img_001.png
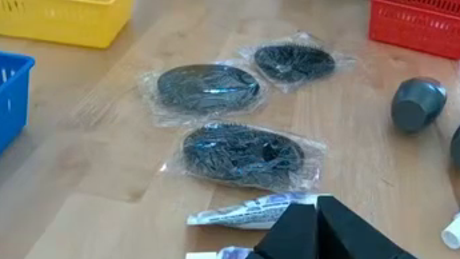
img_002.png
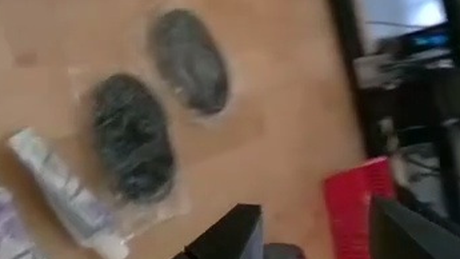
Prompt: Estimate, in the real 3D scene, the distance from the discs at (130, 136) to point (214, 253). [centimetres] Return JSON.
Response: {"answer_cm": 25.8}

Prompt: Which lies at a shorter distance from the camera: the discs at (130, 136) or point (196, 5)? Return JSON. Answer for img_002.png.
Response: {"answer": "discs at (130, 136)"}

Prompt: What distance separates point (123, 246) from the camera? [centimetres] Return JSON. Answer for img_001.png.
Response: {"answer_cm": 27.6}

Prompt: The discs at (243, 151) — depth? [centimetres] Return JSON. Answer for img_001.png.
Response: {"answer_cm": 35.2}

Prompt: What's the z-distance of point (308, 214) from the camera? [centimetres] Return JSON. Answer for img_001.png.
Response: {"answer_cm": 9.2}

